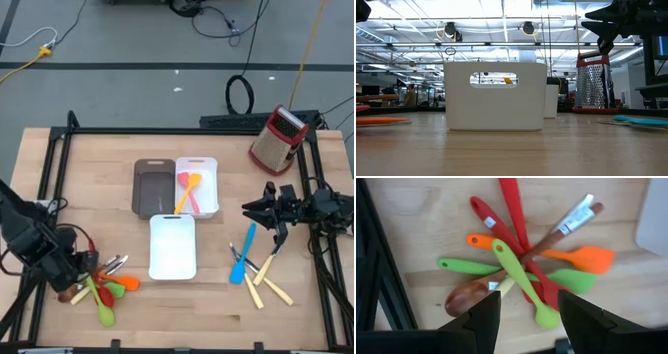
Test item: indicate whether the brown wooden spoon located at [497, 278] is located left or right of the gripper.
The answer is left.
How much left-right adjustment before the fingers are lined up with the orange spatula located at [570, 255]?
0.069 m right to line up with the orange spatula located at [570, 255].
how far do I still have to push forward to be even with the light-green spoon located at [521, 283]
About 0.087 m, forward only.
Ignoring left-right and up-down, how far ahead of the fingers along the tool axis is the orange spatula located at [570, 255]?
0.117 m ahead.
